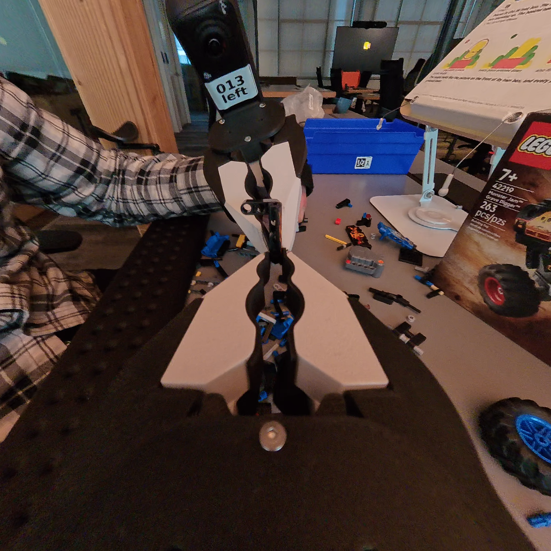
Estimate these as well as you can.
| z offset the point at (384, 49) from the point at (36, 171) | 4.50 meters |
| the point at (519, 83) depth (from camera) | 0.27 meters |
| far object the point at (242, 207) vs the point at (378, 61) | The point at (378, 61) |
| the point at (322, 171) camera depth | 0.63 meters |
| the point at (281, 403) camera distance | 0.20 meters |
